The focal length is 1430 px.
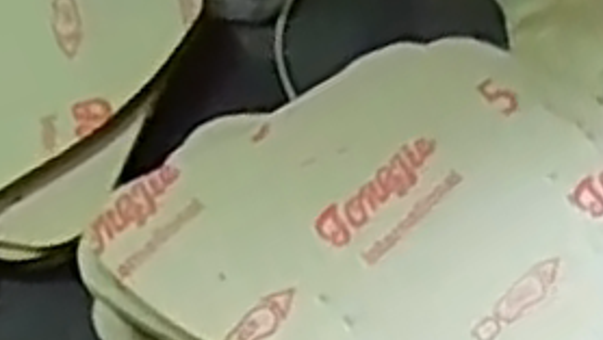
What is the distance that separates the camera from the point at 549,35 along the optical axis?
0.42 metres

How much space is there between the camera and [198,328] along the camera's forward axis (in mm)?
346

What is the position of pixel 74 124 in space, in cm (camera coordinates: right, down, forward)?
(-6.2, -1.2, 40.0)

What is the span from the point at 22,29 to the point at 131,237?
3.54 inches

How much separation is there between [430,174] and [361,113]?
0.03 metres

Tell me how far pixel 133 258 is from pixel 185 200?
0.067 ft

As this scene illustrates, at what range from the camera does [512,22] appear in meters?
0.42

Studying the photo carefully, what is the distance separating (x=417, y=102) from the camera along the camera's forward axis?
377mm

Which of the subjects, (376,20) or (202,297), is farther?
(376,20)

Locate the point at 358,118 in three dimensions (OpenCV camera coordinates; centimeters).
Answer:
(1.5, -1.4, 37.5)

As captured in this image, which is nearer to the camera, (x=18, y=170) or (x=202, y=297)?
(x=202, y=297)

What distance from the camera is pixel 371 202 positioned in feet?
1.19

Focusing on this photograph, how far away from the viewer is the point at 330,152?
1.215 ft

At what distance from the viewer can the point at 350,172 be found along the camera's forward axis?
36.7cm

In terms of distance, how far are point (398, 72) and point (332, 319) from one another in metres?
0.07

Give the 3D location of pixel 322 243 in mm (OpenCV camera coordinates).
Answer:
(5, 18, 357)

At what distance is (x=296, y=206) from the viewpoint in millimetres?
362

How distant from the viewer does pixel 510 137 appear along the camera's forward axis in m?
0.37

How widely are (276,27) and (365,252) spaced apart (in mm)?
105

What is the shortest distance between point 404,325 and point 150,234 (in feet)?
0.22

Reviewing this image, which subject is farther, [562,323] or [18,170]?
[18,170]
